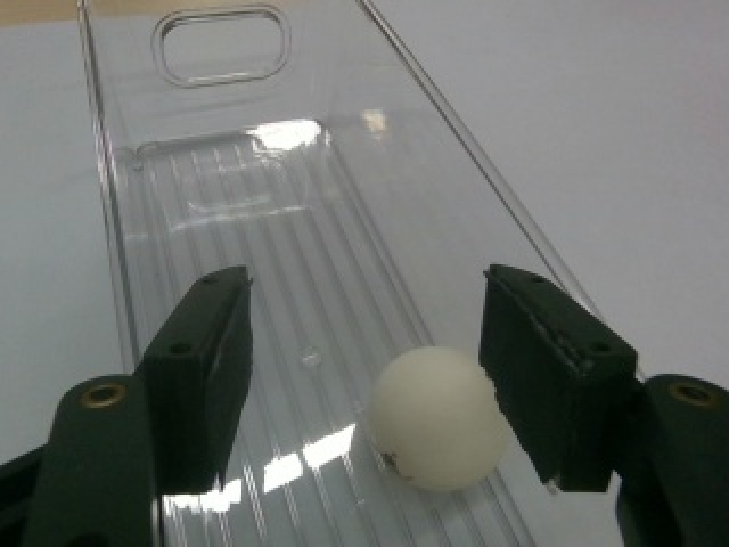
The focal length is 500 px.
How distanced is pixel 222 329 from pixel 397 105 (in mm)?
216

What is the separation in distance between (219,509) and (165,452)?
9.4cm

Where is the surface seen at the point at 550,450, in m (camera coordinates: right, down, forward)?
(0.028, 0.027, 0.078)

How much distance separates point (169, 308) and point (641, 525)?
158 mm

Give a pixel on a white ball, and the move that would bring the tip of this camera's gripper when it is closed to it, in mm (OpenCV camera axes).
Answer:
(436, 418), offset (20, 32, 24)

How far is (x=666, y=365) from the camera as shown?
7.94 inches

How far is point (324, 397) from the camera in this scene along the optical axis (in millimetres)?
172

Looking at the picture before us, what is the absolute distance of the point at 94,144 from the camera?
0.720ft

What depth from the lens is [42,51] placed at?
0.250 meters

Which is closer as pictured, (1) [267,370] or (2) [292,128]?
(1) [267,370]

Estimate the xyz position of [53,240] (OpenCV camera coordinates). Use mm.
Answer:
(-126, -13, 189)

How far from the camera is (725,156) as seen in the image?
0.282 meters

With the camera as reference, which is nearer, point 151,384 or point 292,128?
point 151,384

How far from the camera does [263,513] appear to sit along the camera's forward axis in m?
0.148

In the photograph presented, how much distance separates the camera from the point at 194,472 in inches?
2.69

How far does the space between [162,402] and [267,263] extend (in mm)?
133

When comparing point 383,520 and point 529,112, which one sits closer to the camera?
point 383,520

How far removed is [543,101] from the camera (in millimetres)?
288
